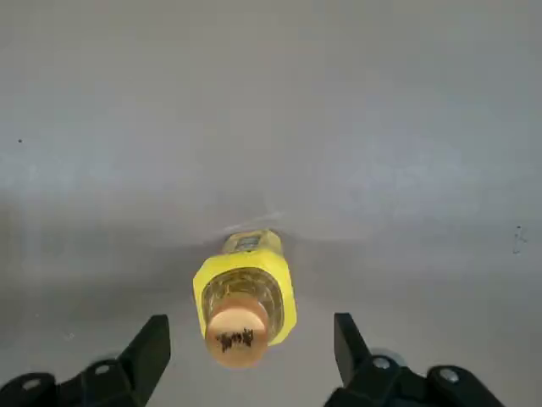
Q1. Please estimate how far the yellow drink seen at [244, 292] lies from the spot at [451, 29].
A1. About 38.5 cm.

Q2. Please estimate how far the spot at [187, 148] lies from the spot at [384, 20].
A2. About 26.3 cm.

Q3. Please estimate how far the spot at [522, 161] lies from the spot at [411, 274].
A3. About 18.1 cm.

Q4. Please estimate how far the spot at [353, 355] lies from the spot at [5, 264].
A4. About 40.7 cm.

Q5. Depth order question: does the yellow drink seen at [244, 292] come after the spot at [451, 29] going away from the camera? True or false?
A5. false

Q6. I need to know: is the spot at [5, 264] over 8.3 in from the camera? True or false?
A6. true

